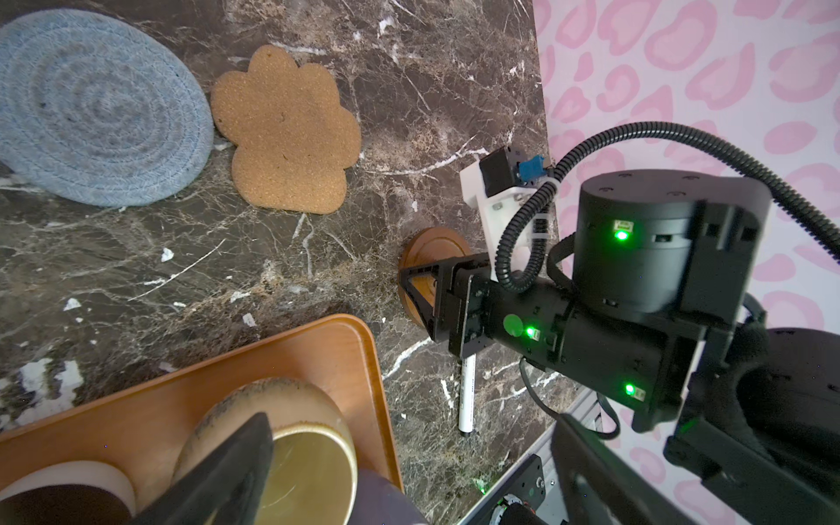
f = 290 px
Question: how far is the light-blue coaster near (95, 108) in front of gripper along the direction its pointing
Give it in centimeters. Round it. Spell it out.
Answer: Fourteen centimetres.

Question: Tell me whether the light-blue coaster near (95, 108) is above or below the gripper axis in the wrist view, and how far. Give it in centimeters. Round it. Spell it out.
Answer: Up nine centimetres.

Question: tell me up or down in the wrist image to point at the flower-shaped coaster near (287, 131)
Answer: Up.

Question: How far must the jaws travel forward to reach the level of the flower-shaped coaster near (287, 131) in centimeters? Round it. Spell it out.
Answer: Twenty centimetres.

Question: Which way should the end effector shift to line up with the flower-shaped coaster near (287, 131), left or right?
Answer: Left.

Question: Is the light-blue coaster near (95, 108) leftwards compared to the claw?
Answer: Yes.

